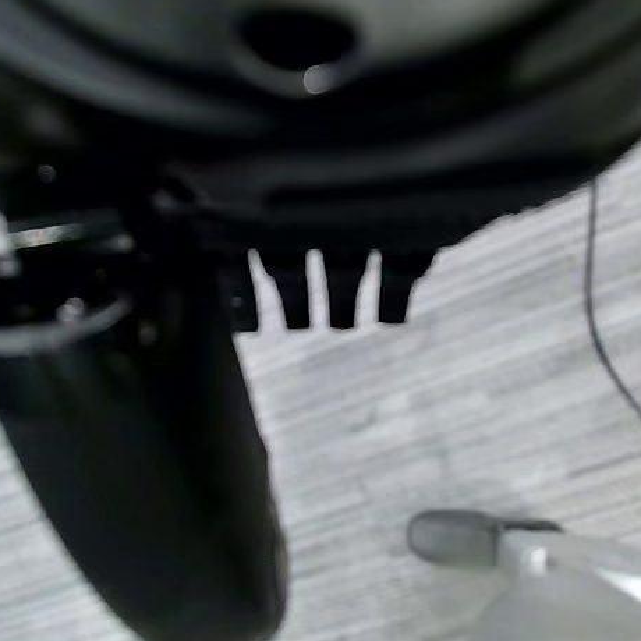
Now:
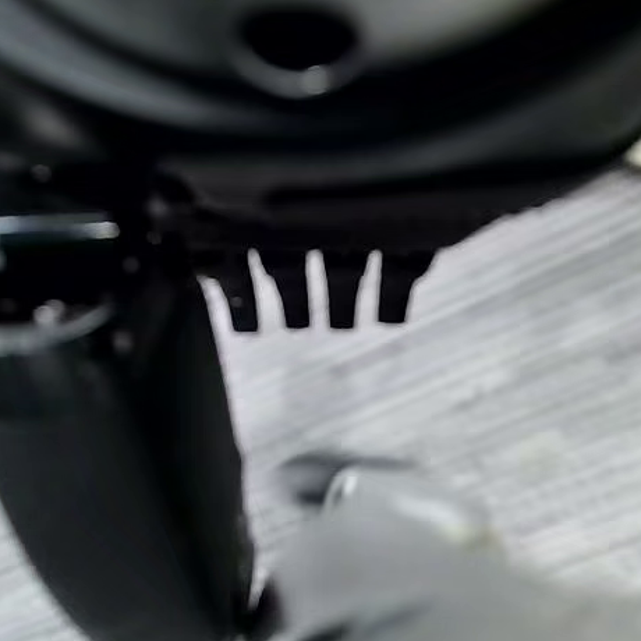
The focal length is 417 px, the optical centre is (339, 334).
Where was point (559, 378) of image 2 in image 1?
[444, 409]
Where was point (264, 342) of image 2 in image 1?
hidden
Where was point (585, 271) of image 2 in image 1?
[479, 307]
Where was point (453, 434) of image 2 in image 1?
[346, 455]
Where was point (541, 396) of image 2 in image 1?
[427, 425]
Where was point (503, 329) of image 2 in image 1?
[400, 358]
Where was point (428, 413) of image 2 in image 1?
[326, 433]
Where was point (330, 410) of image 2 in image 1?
hidden
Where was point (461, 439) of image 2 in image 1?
[352, 460]
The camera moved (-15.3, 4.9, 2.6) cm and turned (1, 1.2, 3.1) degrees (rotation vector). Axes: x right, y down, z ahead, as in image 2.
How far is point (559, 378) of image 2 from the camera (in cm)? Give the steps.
In image 1: (444, 409)
Lens distortion: small
With the camera's turn undone = (444, 409) rotated by (-1, -1.2, -3.1) degrees = (439, 411)
Parallax in x = 439 - 559 = -120 px
Pixels from centre = 439 - 339 = 100 px
Depth = (focal length * move right - pixels from centre * move ahead) / parallax = (417 * (-15.3) - 100 * 2.6) / (-120) = (-6380.1 - 260) / (-120) = -6640.1 / (-120) = 55.3 cm
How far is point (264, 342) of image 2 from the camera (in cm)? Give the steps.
In image 1: hidden, so can't triangulate
Depth by eye ≈ 71.0 cm
